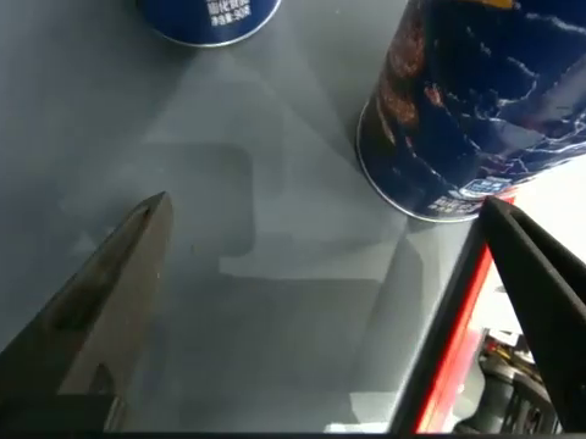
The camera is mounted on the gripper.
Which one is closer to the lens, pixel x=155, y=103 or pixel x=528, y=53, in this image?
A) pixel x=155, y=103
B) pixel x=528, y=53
B
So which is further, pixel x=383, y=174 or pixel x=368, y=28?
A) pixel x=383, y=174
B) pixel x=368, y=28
B
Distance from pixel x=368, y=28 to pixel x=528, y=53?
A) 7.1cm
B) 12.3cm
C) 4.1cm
B
